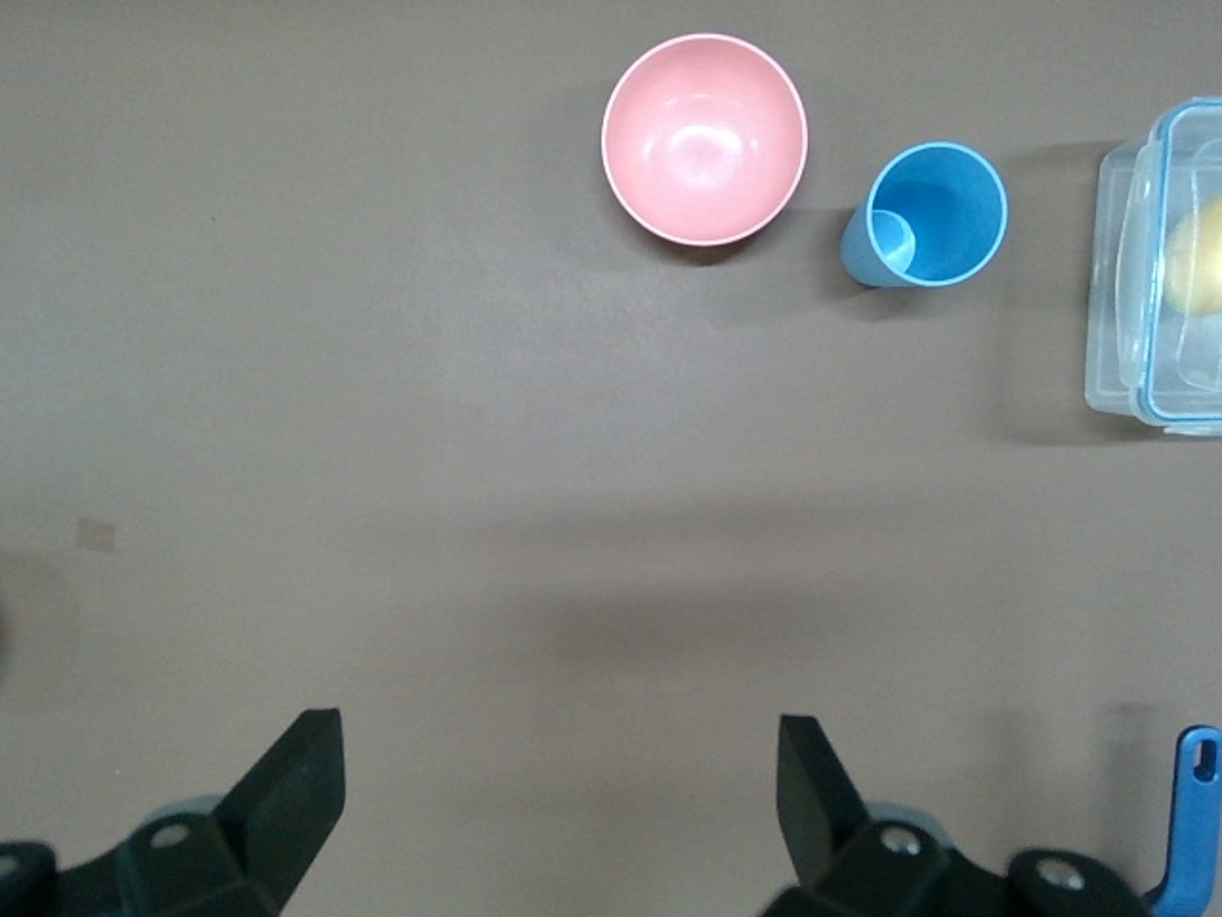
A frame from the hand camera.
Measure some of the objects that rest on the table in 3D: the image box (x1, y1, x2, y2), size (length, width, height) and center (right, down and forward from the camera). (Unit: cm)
- blue cup: [840, 141, 1008, 287], [8.7, 8.0, 10.3], [19.4, -15.2, 48.8] cm
- pink bowl: [601, 34, 808, 246], [13.5, 12.8, 4.7], [6.3, -21.5, 51.4] cm

